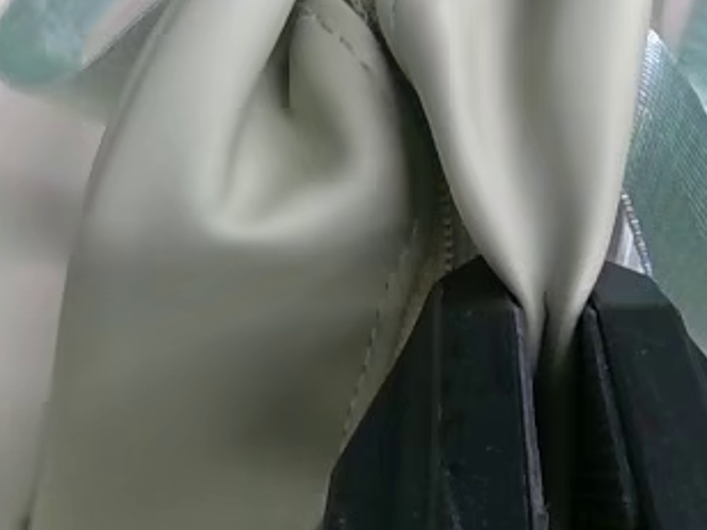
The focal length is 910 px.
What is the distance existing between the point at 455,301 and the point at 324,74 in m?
0.034

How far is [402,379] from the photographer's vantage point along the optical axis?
0.070m

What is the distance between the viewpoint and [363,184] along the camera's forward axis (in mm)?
94

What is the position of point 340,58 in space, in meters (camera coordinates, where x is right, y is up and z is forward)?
(-0.001, 0.023, 0.098)

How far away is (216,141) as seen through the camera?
9.7 cm

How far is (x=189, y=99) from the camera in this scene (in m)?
0.098

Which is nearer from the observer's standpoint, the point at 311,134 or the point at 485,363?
the point at 485,363

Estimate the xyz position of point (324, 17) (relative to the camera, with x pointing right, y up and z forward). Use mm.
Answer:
(-3, 28, 100)

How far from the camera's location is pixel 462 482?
0.200ft

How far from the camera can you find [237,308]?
100 mm

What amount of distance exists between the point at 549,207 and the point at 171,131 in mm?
42

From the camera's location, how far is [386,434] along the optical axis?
67mm

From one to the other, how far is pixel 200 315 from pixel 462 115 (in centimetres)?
3.7

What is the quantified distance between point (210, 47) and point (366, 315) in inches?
1.33

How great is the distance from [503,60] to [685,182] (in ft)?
0.116

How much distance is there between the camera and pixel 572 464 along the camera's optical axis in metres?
0.077

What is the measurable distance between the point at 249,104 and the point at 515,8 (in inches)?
1.21

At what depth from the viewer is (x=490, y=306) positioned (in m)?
0.076

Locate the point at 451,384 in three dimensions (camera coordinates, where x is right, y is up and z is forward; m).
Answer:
(0.007, -0.009, 0.068)
